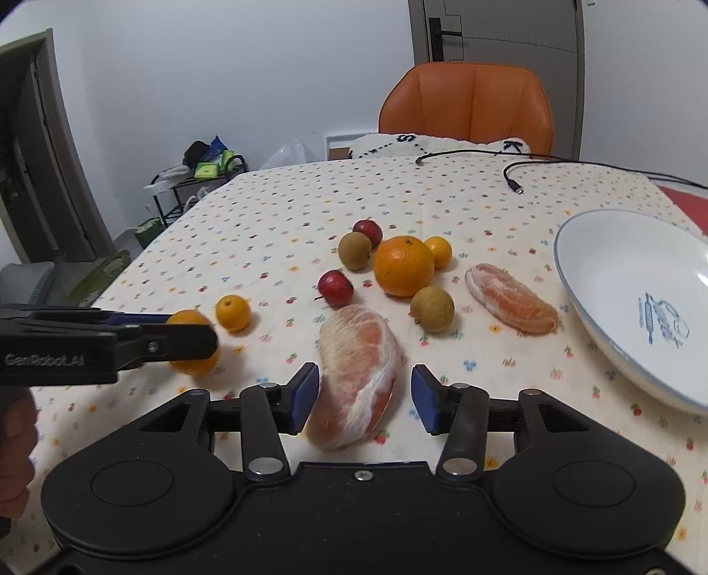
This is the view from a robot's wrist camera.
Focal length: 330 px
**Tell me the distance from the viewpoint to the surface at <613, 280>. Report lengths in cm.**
19.8 centimetres

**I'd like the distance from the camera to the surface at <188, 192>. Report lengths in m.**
1.751 metres

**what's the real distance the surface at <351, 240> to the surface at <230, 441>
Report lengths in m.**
0.163 metres

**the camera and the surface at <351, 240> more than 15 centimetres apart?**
yep

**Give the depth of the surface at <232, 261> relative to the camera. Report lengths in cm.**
29.1 centimetres

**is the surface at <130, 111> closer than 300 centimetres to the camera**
yep

